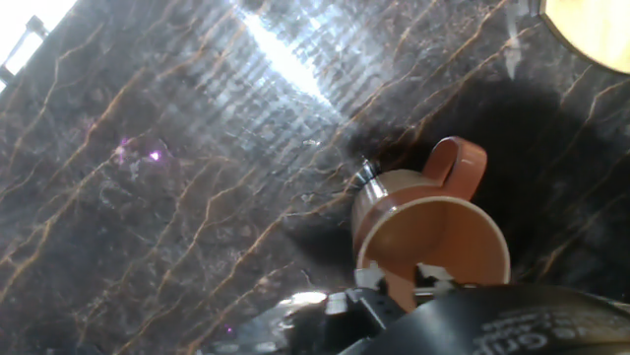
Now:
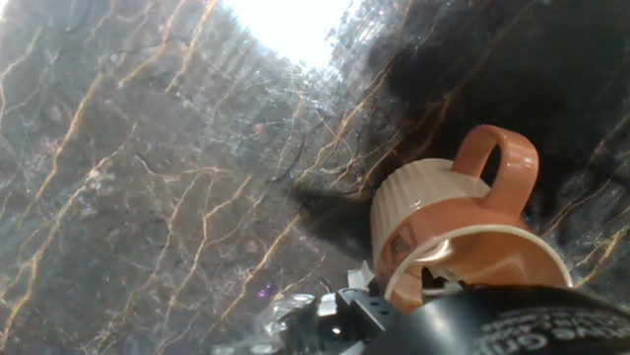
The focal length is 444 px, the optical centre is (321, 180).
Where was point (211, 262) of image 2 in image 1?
[207, 242]
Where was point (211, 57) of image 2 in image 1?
[237, 66]
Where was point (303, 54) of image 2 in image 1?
[309, 75]
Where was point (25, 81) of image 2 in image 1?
[77, 65]
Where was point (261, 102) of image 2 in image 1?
[272, 106]
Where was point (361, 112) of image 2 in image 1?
[353, 125]
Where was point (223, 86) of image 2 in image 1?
[243, 90]
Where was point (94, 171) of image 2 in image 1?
[120, 148]
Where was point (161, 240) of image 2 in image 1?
[168, 216]
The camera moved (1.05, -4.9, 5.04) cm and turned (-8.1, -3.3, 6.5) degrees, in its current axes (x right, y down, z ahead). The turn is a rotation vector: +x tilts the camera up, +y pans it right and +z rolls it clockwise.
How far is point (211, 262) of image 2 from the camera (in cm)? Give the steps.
In image 1: (207, 242)
Lens distortion: small
Without the rotation = (207, 242) rotated by (8.1, 3.3, -6.5) degrees = (239, 189)
Shift in y = 189 - 262 = -73 px
Pixels from centre = 189 - 180 = 9 px
Depth = (focal length * move down - pixels from centre * move ahead) / shift = (444 * (-4.9) - 9 * 5.04) / (-73) = (-2175.6 - 45.36) / (-73) = -2220.96 / (-73) = 30.4 cm
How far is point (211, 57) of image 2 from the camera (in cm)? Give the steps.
In image 1: (237, 66)
Lens distortion: small
Without the rotation = (237, 66) rotated by (8.1, 3.3, -6.5) degrees = (244, 7)
Shift in y = 7 - 57 = -50 px
Pixels from centre = 7 - 180 = -173 px
Depth = (focal length * move down - pixels from centre * move ahead) / shift = (444 * (-4.9) - (-173) * 5.04) / (-50) = (-2175.6 - (-871.92)) / (-50) = -1303.68 / (-50) = 26.1 cm
